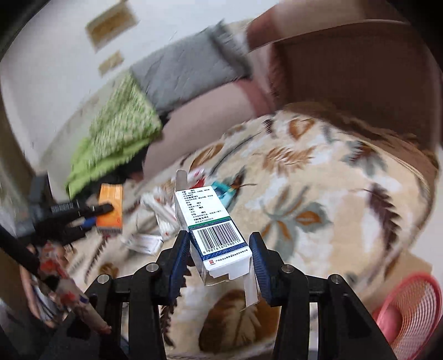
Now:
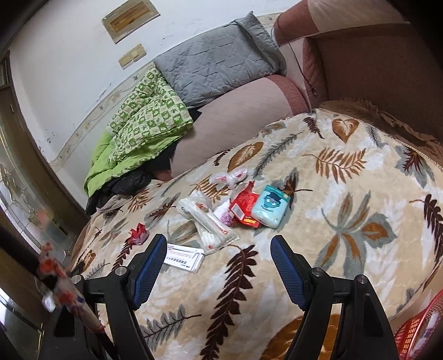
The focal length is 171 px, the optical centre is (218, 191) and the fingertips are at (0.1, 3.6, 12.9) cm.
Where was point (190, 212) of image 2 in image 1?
[150, 205]
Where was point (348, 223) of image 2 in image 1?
[282, 211]
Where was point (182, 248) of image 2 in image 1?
[145, 236]
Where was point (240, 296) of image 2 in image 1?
[187, 272]
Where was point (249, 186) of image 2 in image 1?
[199, 183]
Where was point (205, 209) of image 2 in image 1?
[162, 202]
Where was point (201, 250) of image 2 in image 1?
[160, 237]
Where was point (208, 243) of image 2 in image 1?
[164, 231]
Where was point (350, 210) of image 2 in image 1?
[286, 200]
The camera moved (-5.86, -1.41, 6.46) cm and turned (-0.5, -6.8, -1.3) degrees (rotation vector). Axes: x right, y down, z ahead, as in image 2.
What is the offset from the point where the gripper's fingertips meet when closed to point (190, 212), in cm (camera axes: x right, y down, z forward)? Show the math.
Match in image 1: (150, 205)
Lens distortion: too large to triangulate
Estimated depth ~ 30.3 cm
Right of the camera = (x - centre x) * depth / focal length = (190 - 218) * 30.3 / 171 = -5.0 cm
Down from the camera = (y - centre y) * depth / focal length = (212 - 191) * 30.3 / 171 = 3.7 cm
Offset = (right, down, depth) - fingertips = (-5.0, 3.7, 30.3) - (0.1, 3.6, 12.9) = (-5.1, 0.1, 17.4) cm
Between the fingers? no
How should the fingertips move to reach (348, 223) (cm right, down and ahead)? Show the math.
Match in image 1: (282, 211)
Lens distortion: too large to triangulate
Estimated depth ~ 21.0 cm
Right of the camera ~ 20.8 cm
Down from the camera ~ 5.0 cm
Offset = (right, down, depth) - fingertips = (20.8, 5.0, 21.0) - (0.1, 3.6, 12.9) = (20.7, 1.4, 8.1) cm
Between the fingers? no
